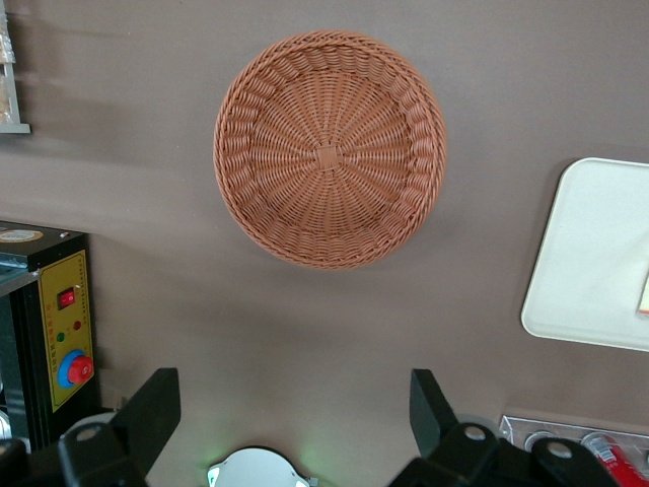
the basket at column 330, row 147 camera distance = 20.9 inches
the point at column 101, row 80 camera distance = 21.4 inches
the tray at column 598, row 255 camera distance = 21.8 inches
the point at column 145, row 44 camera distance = 20.7 inches
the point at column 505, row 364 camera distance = 24.4 inches
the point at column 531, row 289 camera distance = 22.7 inches
